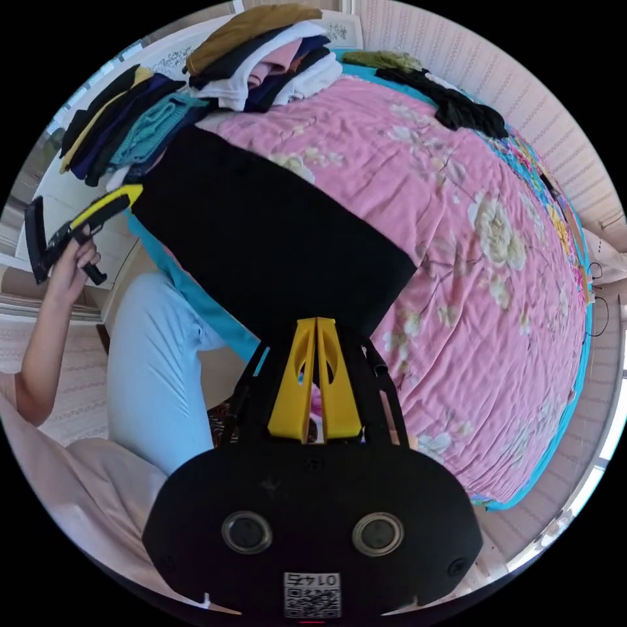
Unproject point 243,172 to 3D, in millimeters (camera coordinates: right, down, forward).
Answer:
(-111, -240, 232)

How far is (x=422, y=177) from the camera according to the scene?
0.792 ft

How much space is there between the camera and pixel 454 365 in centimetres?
21.5

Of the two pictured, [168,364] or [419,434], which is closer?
[419,434]

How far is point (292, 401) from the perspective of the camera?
0.068 meters

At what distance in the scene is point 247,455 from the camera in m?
0.045

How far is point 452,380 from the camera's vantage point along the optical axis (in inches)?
8.39

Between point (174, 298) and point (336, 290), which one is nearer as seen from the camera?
point (336, 290)

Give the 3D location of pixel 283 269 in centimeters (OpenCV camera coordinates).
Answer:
(-3.5, -6.2, 22.2)

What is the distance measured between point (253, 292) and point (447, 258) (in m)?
0.288

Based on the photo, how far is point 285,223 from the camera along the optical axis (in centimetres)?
22.3

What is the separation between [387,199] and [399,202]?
0.020 m

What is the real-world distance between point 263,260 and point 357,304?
13.1cm

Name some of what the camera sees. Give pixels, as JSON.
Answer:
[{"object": "pink bedspread", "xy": [484, 247]}]

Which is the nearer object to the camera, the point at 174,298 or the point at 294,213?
the point at 294,213

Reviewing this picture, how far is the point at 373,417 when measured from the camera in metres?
0.061

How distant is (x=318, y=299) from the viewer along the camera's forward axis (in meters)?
0.220

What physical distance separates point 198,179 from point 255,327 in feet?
0.970
